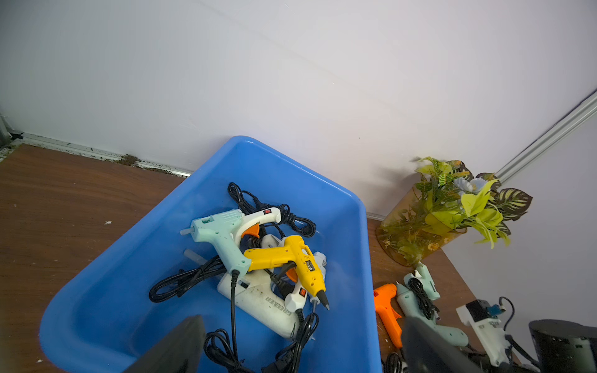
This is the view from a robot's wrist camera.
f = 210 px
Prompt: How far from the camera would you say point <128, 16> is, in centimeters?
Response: 30.6

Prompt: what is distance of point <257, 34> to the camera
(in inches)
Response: 13.5

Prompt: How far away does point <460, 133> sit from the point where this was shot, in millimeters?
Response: 539

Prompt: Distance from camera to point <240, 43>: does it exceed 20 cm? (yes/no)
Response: Yes.

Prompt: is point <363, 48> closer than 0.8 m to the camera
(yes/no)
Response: Yes.

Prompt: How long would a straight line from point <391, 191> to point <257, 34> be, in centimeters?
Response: 52.4

